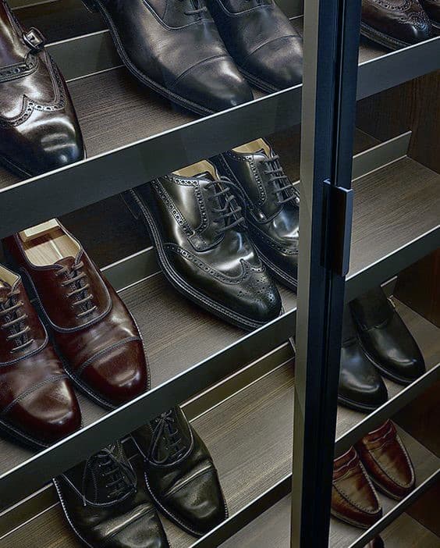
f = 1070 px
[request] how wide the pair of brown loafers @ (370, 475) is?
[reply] about 17 centimeters
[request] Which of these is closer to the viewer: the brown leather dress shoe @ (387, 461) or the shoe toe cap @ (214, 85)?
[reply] the shoe toe cap
